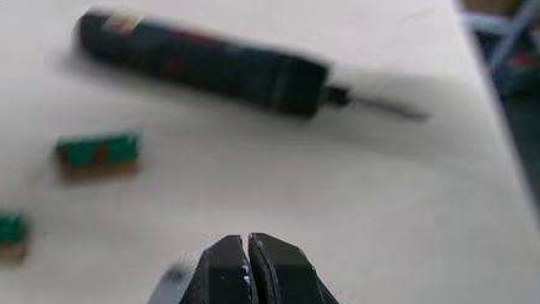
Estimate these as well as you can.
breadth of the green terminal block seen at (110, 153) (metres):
0.021
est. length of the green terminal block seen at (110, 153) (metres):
0.044
